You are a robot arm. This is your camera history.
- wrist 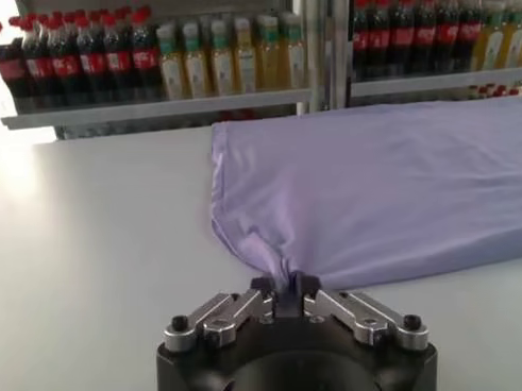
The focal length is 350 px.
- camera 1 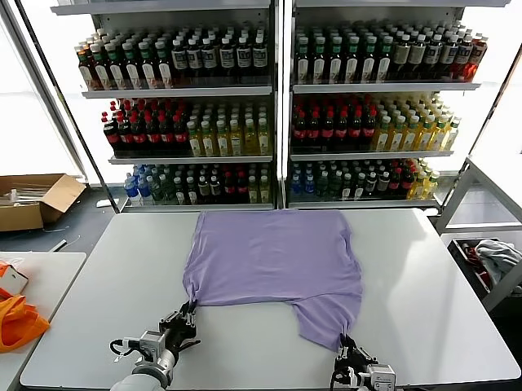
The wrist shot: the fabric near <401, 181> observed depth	35.6 cm
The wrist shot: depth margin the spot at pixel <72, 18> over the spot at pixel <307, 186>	66.8 cm
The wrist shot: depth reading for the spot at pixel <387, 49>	106.7 cm
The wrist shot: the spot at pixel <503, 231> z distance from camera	26.1 cm
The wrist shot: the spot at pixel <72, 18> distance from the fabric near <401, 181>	108.4 cm
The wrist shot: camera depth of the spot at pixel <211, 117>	125.9 cm
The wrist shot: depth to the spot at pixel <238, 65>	101.8 cm
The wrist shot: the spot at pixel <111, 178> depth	40.0 cm
